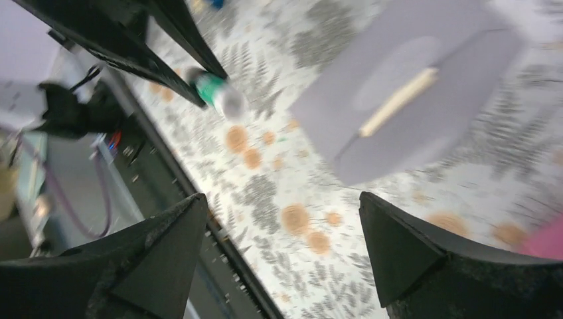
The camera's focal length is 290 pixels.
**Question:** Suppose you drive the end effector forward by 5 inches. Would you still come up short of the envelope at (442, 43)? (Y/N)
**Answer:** Y

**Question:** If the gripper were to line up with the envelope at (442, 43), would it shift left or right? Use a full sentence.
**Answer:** Relative to the end effector, the envelope at (442, 43) falls on the right.

